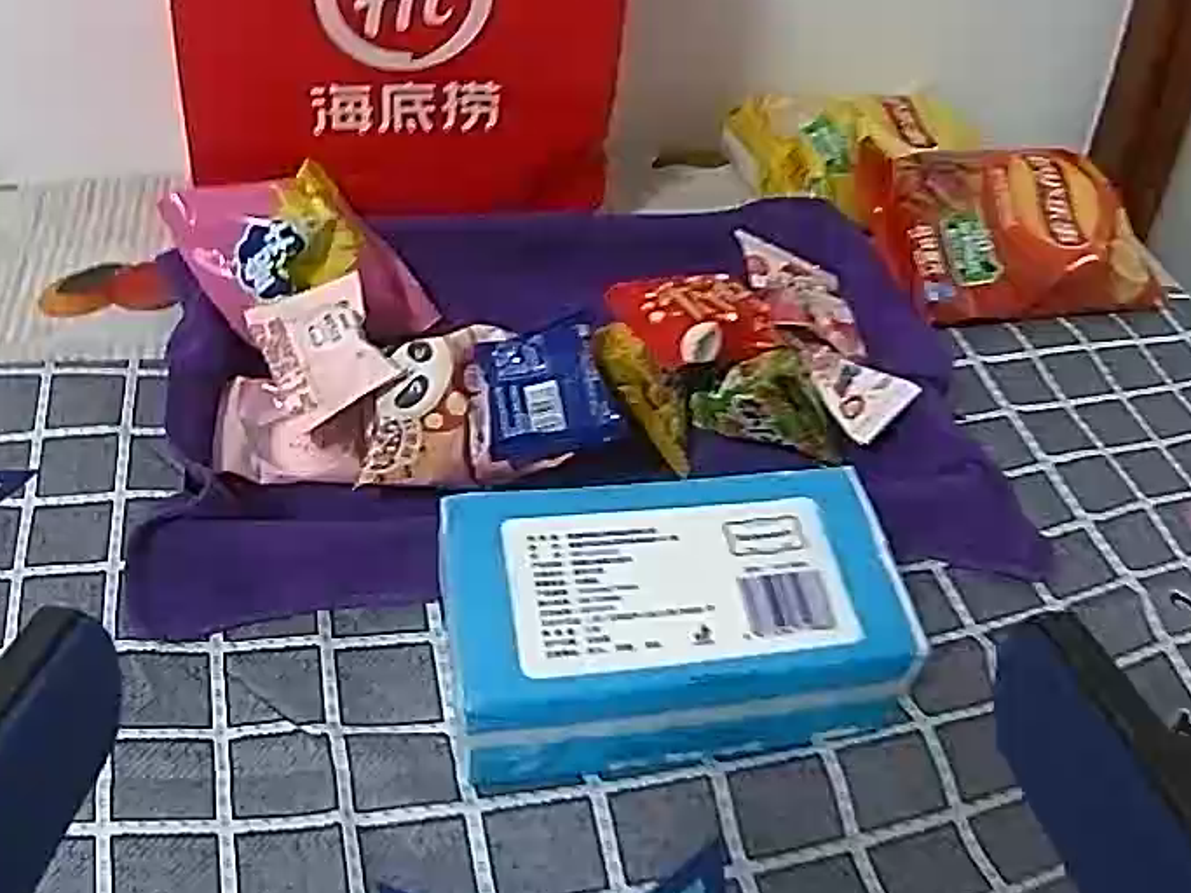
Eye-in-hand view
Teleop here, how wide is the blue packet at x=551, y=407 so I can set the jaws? 4.6 cm
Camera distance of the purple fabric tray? 37.8 cm
